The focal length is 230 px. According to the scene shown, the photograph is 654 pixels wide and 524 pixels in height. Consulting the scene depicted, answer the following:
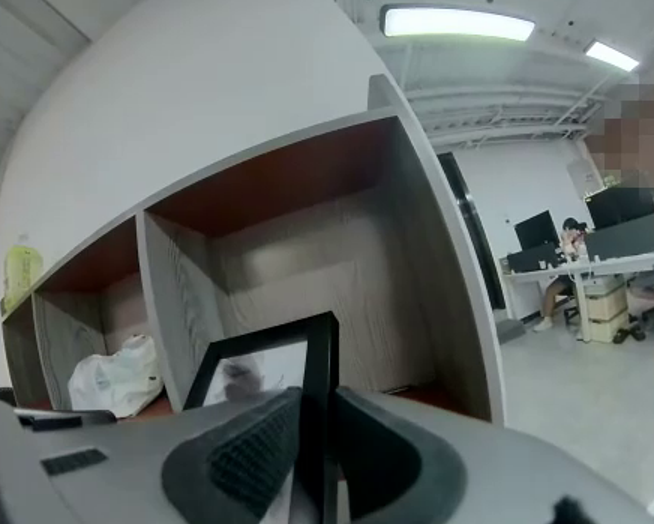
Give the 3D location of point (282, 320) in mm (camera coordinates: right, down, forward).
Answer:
(-57, 76, 284)

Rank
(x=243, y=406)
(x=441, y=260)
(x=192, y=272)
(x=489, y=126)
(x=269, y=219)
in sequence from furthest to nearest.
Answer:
(x=489, y=126), (x=269, y=219), (x=192, y=272), (x=441, y=260), (x=243, y=406)

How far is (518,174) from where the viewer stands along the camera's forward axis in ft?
9.144

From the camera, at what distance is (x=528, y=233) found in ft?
7.272

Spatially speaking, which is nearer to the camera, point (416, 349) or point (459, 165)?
point (416, 349)

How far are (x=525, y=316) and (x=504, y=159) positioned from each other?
7.633 ft

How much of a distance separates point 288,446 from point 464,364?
0.159m

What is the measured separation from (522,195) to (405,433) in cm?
407.7

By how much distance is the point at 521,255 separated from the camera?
89.10 inches

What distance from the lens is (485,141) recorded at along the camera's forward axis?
2912mm

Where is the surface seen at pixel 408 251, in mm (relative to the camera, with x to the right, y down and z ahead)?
(94, -13, 253)

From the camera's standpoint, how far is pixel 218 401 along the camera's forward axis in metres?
0.125

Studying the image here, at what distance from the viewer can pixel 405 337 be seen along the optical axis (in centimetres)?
26.6

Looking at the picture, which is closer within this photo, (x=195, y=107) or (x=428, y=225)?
(x=428, y=225)

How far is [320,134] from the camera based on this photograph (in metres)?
0.168

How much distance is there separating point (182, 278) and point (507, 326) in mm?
3396

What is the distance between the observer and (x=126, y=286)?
0.318 m

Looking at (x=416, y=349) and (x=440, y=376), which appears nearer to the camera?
(x=440, y=376)

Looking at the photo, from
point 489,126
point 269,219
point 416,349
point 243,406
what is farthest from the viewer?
point 489,126

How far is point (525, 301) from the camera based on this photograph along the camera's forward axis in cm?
251.2

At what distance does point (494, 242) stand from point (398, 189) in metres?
3.357

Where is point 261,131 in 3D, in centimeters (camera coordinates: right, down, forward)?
(-10.2, -21.0, 32.8)

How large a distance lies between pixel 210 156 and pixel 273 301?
260mm
